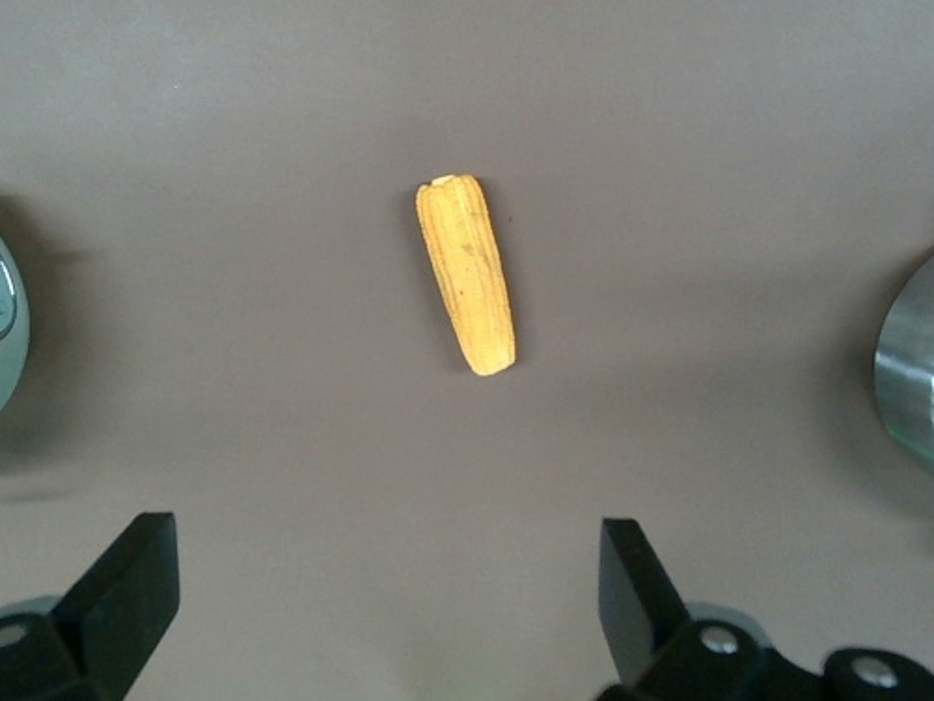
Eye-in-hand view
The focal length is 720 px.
The true length of the corn near (x=452, y=209), not its pixel size, is 6.0 inches.
The corn near (x=452, y=209) has a depth from the camera of 20.7 inches.
The breadth of the corn near (x=452, y=209) is about 1.9 inches.
